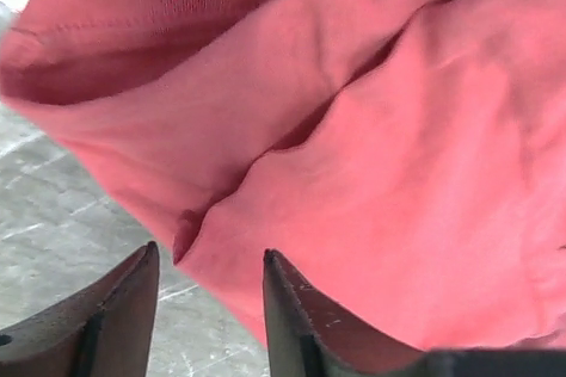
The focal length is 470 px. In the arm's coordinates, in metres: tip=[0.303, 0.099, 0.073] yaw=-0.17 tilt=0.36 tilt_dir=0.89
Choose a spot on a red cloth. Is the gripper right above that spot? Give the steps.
Red cloth: at (380, 106)
Going straight down, the gripper lands at: (193, 180)
Offset right in the image ≈ 0.071 m
Offset up in the image ≈ 0.030 m
Image right, in the arm's axes = (cos(yaw), sin(yaw)) = (cos(-0.17), sin(-0.17)) = (0.986, -0.169)
Image up, in the arm's axes = (-sin(yaw), cos(yaw)) = (0.169, 0.986)
Move = offset right × image right + offset up × image up = 0.071 × (0.986, -0.169) + 0.030 × (0.169, 0.986) = (0.075, 0.018) m
Goal = tip + move = (0.303, 0.099) + (0.075, 0.018) = (0.378, 0.117) m
Length of the move = √(0.075² + 0.018²) = 0.077 m
Lined up (within 0.02 m)? 0.077 ≥ 0.02, so no
